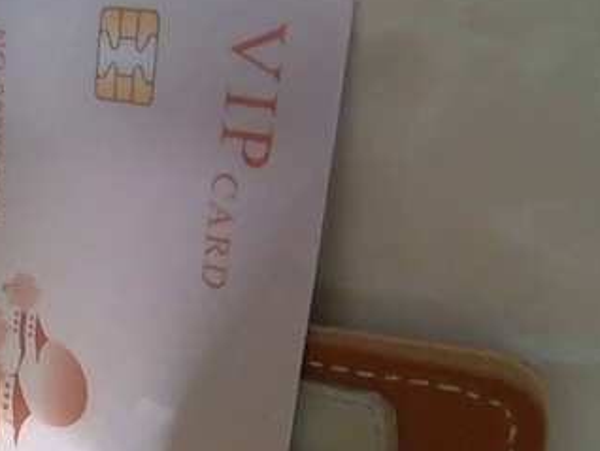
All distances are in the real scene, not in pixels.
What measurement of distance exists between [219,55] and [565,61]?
3.6 centimetres

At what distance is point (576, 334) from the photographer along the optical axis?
0.08m

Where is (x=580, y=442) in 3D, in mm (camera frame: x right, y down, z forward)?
(30, 24, 85)

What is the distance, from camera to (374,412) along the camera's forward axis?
0.288 ft

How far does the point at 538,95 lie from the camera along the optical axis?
0.07 metres

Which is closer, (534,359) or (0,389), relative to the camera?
(534,359)

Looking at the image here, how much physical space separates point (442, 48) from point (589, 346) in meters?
0.03

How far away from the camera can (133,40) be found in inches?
3.56

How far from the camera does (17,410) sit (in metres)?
0.10

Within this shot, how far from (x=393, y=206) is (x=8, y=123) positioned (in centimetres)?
5.5

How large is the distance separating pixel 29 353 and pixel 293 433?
0.130 ft

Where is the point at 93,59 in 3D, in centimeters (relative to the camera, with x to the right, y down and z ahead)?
(-2.7, -2.1, 9.3)

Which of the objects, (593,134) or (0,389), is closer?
(593,134)

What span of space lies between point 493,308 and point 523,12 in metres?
0.03

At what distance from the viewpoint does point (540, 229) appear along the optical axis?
79 mm

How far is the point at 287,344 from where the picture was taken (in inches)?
3.50

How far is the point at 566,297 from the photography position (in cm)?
8.0

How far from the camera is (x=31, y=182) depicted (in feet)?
0.33

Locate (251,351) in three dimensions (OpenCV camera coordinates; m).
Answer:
(-0.006, 0.015, 0.091)
